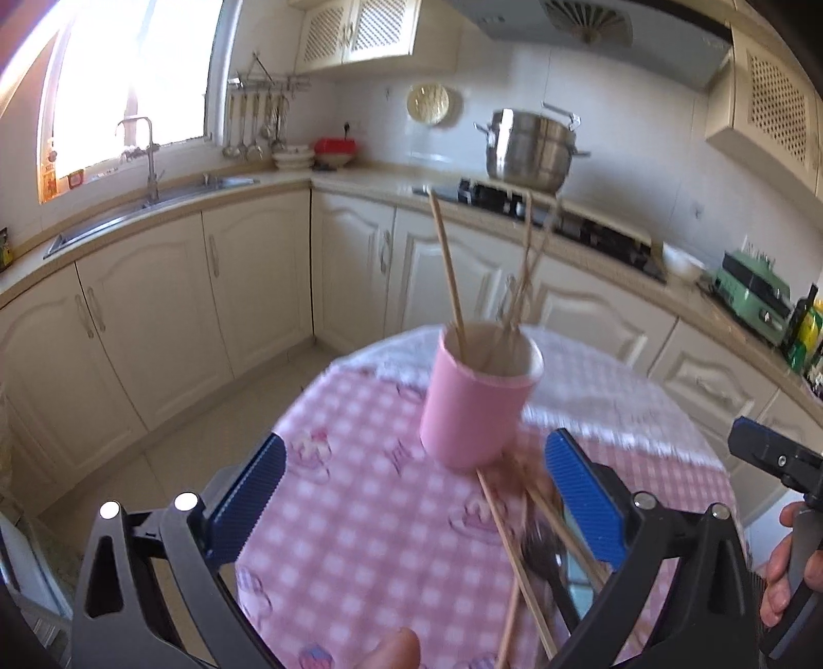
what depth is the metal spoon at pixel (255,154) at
1210 mm.

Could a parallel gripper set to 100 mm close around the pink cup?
Yep.

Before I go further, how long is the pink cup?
126 mm.

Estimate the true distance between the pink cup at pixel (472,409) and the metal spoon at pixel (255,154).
1620 mm.

